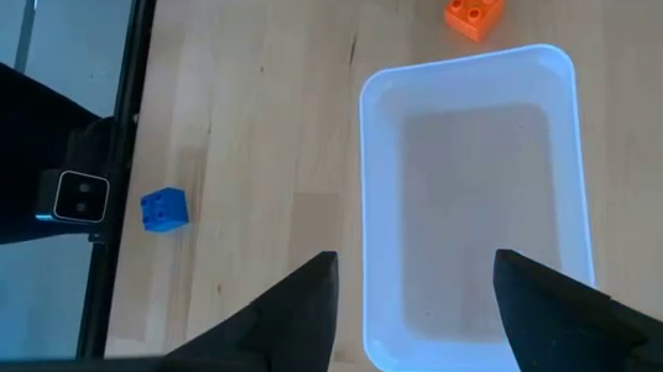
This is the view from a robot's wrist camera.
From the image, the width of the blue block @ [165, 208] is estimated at 3.6 cm.
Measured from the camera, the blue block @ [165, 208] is 35.1 cm away.
